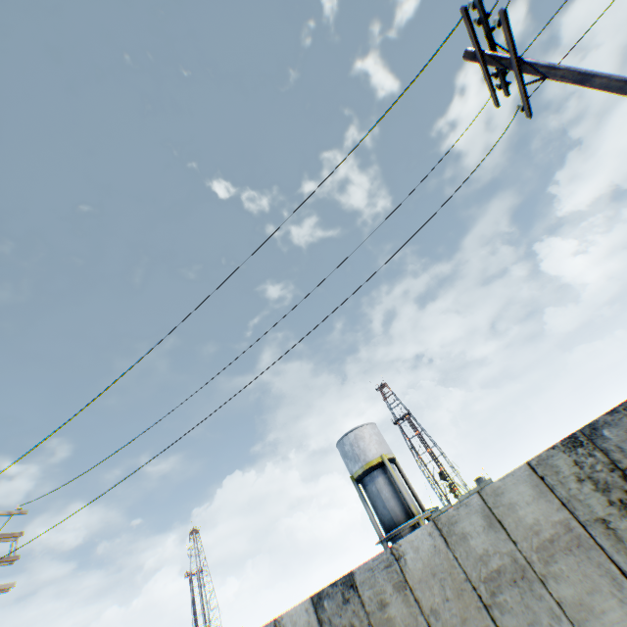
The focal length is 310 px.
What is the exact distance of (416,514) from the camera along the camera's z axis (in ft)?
73.7

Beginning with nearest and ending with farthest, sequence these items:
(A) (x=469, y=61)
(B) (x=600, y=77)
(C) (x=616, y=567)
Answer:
(B) (x=600, y=77)
(C) (x=616, y=567)
(A) (x=469, y=61)

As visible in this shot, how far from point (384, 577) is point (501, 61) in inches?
435

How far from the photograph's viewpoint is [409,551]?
714cm

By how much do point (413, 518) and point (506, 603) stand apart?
727 inches

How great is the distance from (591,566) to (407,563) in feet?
11.2

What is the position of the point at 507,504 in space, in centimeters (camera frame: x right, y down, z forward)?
(410, 401, 661)

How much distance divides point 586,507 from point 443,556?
2.97 meters

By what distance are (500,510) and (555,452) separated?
1.70 meters

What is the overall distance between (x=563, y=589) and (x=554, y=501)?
55.7 inches

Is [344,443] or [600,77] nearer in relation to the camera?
[600,77]

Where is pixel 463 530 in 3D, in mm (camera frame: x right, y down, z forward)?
(3262, 4707, 6801)

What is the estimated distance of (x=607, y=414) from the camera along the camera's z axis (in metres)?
6.38

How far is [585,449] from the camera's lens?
6344mm

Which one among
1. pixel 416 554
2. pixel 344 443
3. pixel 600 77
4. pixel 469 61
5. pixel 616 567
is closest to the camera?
pixel 600 77

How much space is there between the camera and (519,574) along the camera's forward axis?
240 inches

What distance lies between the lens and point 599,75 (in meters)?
4.74

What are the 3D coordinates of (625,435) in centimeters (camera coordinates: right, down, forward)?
(610, 239, 613)

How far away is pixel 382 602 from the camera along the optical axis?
7004mm

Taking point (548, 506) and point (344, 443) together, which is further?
point (344, 443)

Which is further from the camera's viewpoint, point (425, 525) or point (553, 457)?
point (425, 525)

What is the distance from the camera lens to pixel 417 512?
890 inches

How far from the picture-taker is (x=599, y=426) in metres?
6.38
